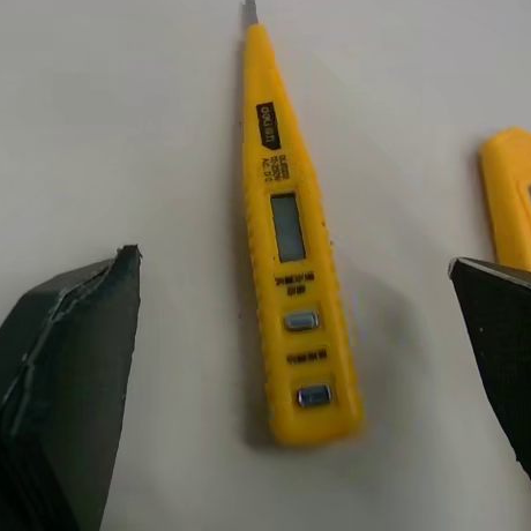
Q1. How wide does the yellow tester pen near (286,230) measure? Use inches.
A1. Just about 0.6 in.

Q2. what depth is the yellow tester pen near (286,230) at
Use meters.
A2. Around 0.099 m.

